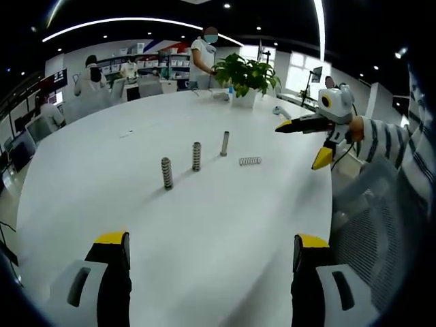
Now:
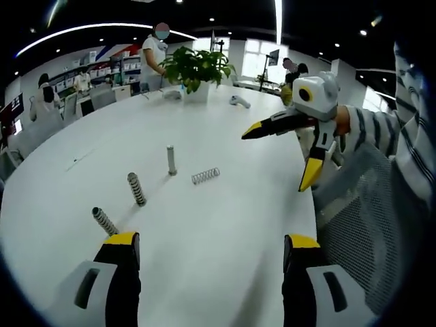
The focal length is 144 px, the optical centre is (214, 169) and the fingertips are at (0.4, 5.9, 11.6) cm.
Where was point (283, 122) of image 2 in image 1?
[309, 123]
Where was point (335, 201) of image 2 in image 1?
[350, 203]
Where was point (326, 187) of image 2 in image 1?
[344, 191]
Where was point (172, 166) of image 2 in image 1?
[224, 148]
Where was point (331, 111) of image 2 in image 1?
[346, 116]
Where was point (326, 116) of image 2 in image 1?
[341, 120]
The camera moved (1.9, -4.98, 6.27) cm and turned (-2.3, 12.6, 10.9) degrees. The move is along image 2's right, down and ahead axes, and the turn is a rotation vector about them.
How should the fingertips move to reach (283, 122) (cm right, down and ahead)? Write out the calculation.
Match in image 1: (309, 123)
Lens distortion: too large to triangulate
Depth by eye ≈ 23.6 cm
Right of the camera ≈ 12.8 cm
Down from the camera ≈ -8.6 cm
From the fingertips = (right, down, depth) − fingertips = (12.8, -8.6, 23.6) − (0.4, 5.9, 11.6) = (12.4, -14.5, 12.0) cm
Would the fingertips close on that exact spot? no
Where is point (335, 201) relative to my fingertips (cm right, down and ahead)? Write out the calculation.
Match in image 1: (350, 203)
Lens distortion: too large to triangulate
Depth by eye ≈ 20.3 cm
Right of the camera ≈ 23.7 cm
Down from the camera ≈ 6.3 cm
From the fingertips = (right, down, depth) − fingertips = (23.7, 6.3, 20.3) − (0.4, 5.9, 11.6) = (23.3, 0.4, 8.7) cm
Would the fingertips close on that exact spot? no
